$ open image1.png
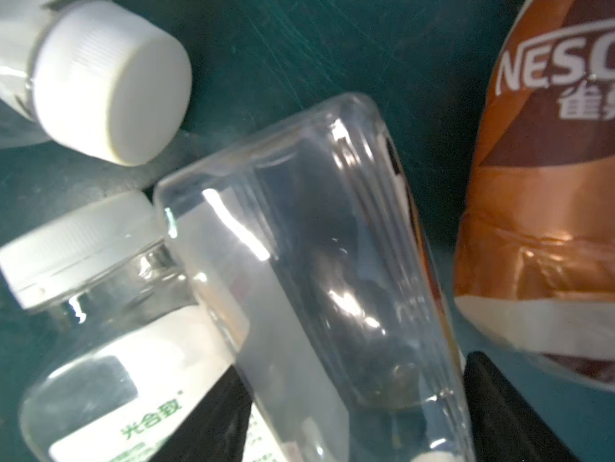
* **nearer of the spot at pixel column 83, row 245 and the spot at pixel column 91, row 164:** The spot at pixel column 83, row 245.
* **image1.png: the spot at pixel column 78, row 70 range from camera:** 7.7 cm.
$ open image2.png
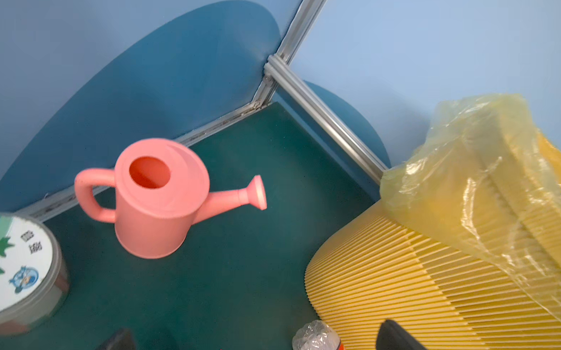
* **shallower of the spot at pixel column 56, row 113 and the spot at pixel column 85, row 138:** The spot at pixel column 56, row 113.
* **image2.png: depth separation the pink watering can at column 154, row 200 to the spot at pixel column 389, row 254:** 6.0 cm.
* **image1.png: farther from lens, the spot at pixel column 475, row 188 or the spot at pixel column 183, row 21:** The spot at pixel column 183, row 21.
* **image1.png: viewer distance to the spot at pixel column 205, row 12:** 10.7 cm.
